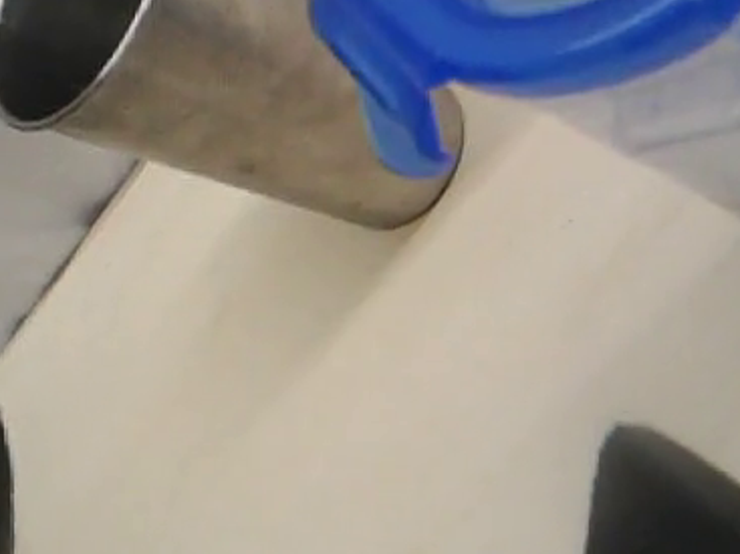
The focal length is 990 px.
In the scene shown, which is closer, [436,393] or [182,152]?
[182,152]

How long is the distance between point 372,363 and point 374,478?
4.2 centimetres

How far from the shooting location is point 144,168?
519mm

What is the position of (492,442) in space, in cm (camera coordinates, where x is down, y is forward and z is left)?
(5.3, 32.1, -3.9)

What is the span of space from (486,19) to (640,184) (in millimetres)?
200

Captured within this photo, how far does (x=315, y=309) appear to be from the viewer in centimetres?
39.8

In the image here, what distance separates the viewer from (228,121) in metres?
0.281

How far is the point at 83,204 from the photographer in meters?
0.512

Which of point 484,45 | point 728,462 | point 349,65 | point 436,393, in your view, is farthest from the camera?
point 436,393

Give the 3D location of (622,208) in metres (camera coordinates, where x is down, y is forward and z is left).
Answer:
(-0.021, 0.312, -0.077)

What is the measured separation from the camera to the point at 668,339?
0.290 metres

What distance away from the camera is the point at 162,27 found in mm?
247

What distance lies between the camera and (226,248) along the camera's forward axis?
1.480 feet

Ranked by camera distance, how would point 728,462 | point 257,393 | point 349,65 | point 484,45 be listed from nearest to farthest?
point 484,45, point 349,65, point 728,462, point 257,393

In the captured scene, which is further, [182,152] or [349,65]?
[182,152]

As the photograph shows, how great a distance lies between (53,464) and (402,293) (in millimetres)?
241

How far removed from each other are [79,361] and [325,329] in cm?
18.6

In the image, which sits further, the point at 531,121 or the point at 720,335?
the point at 531,121

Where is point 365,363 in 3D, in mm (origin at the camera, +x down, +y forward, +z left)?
(32, 370, 2)

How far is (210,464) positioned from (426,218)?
0.470 feet

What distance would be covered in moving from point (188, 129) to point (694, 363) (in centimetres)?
15.6

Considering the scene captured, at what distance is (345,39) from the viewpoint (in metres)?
0.146

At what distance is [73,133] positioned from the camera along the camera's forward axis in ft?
0.915
